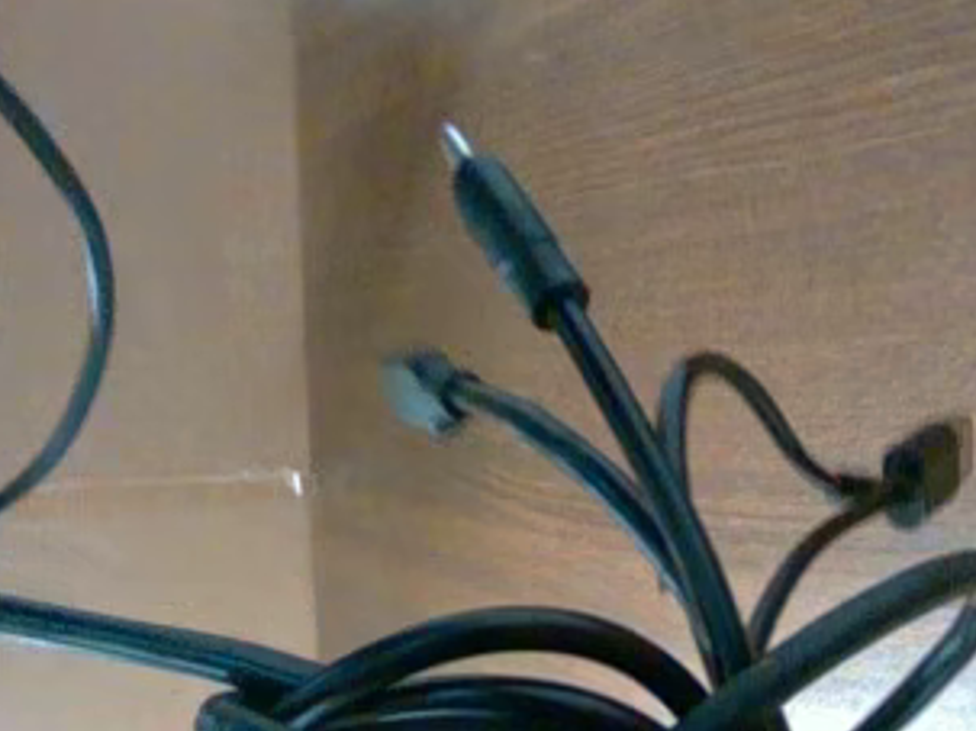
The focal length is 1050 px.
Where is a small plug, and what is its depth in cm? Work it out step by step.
Position in the image: (932, 458)
Edge pixels: (926, 426), (926, 520)
Size in pixels = 520 - 426 = 94 px
Actual size ≈ 3.3 cm
Depth = focal length × actual size / size in pixels = 1050 × 3.3 / 94 = 36.9 cm
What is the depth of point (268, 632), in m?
0.895
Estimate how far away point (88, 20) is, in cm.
77.9
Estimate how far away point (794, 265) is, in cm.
40.9
